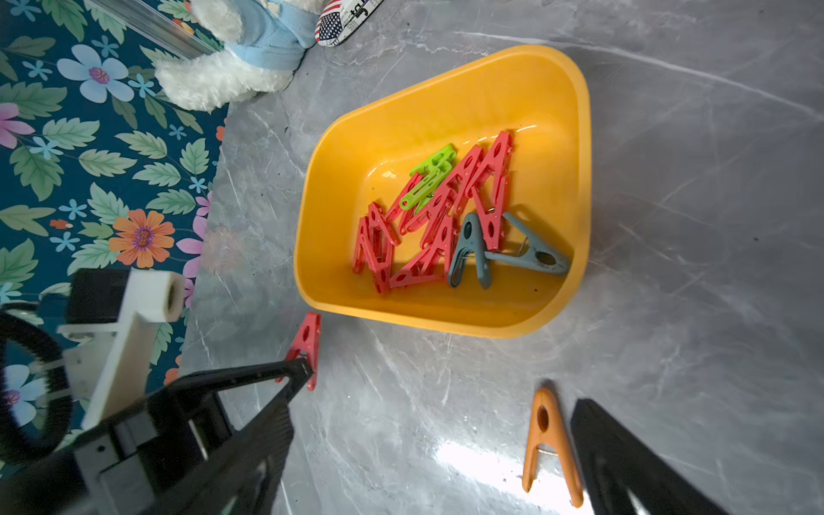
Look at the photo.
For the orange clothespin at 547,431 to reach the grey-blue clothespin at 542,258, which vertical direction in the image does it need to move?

up

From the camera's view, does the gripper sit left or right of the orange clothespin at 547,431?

left

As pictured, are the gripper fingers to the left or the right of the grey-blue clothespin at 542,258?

left

